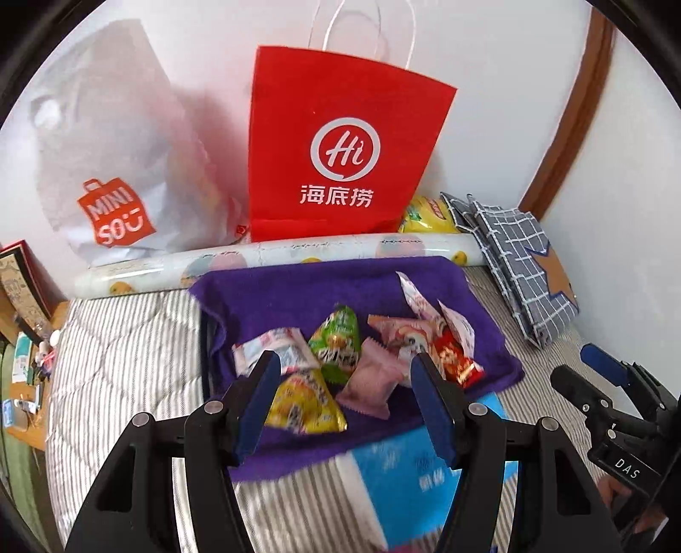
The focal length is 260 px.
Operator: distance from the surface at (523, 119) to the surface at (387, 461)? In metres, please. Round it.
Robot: 0.65
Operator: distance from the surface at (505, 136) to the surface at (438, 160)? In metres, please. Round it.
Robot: 0.19
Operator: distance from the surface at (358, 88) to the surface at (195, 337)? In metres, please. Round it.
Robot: 0.32
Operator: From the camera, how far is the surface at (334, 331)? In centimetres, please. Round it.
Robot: 24
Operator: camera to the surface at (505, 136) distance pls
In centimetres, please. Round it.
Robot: 42
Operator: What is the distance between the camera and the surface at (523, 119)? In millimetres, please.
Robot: 384
